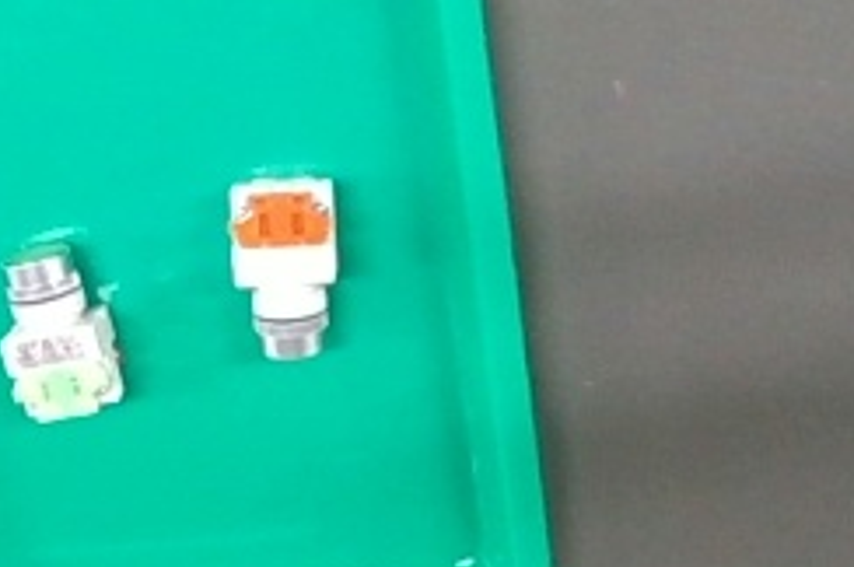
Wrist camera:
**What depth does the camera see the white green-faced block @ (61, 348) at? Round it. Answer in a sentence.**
The white green-faced block @ (61, 348) sits about 20 inches away.

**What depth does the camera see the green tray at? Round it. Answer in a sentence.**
The green tray sits about 19 inches away.

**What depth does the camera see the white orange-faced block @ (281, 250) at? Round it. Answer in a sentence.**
The white orange-faced block @ (281, 250) sits about 19 inches away.

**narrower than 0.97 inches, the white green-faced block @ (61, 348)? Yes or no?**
No.

